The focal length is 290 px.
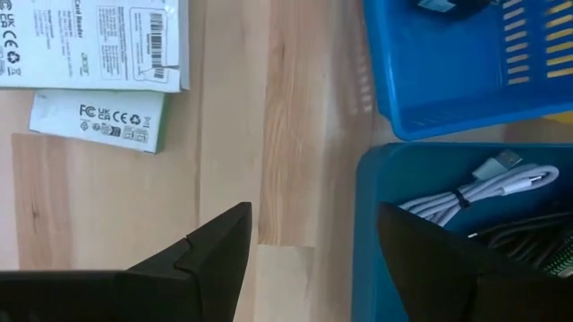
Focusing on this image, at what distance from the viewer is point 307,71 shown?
7.99 inches

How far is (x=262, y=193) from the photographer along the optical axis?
0.215 metres

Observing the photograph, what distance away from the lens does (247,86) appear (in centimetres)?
20.3

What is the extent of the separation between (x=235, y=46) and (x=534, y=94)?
19.6cm

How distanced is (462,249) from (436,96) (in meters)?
0.166

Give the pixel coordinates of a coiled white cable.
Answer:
(488,190)

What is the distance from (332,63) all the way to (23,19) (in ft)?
0.607

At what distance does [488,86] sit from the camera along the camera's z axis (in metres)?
0.204

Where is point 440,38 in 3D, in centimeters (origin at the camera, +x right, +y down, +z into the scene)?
(10.6, -8.6, 20.0)

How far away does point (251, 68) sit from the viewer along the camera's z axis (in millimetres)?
202

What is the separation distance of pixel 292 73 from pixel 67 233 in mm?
203

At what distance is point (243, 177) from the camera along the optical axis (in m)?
0.213

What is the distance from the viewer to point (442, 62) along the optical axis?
0.663ft

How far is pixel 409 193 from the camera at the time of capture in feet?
0.700

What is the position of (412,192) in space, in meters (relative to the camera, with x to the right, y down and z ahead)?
(0.092, 0.022, 0.213)

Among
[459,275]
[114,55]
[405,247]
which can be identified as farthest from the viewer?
[114,55]

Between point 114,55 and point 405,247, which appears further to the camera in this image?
point 114,55

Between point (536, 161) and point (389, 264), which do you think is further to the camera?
point (536, 161)
